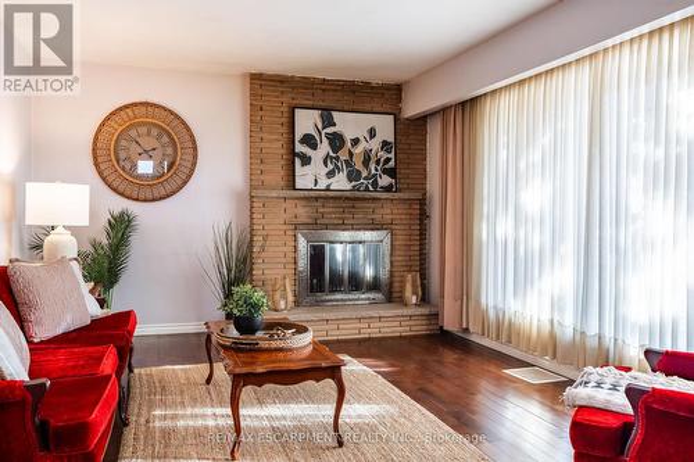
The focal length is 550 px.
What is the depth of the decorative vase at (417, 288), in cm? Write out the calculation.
Edge pixels: (415, 272), (418, 304)
Actual size ≈ 35.1 cm
Apparent size = √((418 - 415)² + (304 - 272)²) = 32 px
Distance = focal length · actual size / apparent size = 550 · 35.1 / 32 = 603.3 cm
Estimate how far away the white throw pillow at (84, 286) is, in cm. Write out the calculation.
Edge pixels: (73, 259), (97, 317)
Actual size ≈ 42.3 cm
Apparent size = √((97 - 73)² + (317 - 259)²) = 63 px
Distance = focal length · actual size / apparent size = 550 · 42.3 / 63 = 369.3 cm
